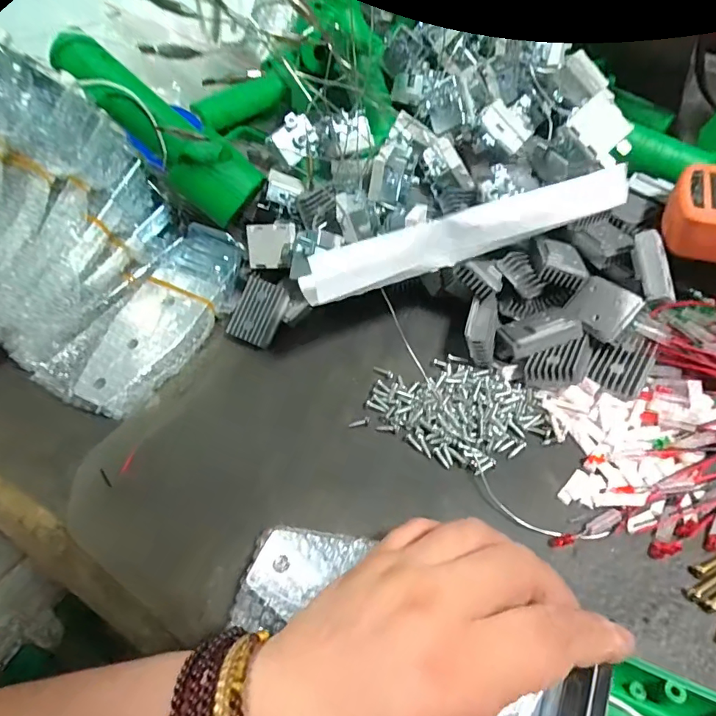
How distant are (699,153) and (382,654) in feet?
1.364

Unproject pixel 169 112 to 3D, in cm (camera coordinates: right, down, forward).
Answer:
(-13.8, -17.9, 35.1)

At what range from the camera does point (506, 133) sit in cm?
35.5

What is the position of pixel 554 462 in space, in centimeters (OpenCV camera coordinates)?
(11.4, 6.0, 27.9)

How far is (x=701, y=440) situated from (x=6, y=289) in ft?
1.418

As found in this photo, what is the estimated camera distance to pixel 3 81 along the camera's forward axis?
0.281 meters

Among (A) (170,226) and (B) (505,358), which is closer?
(B) (505,358)

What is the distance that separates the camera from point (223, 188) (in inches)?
13.39

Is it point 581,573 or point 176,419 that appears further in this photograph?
point 176,419

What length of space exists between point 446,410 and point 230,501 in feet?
0.459

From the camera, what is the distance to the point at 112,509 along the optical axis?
0.916 feet

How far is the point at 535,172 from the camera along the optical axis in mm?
376

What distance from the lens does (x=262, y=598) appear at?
0.228 metres

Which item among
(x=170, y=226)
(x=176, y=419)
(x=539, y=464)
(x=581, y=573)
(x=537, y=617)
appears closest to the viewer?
(x=537, y=617)

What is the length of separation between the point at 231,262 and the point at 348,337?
0.108 metres

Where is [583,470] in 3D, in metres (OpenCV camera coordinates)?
(0.129, 0.064, 0.274)

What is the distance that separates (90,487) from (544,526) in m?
0.261

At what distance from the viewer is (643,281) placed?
309 mm

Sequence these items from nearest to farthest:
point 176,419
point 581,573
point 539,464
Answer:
point 581,573 → point 539,464 → point 176,419

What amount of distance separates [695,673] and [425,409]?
6.94 inches

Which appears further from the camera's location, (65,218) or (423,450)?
(65,218)

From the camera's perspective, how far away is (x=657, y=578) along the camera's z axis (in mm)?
238

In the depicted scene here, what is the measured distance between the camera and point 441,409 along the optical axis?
0.301 metres
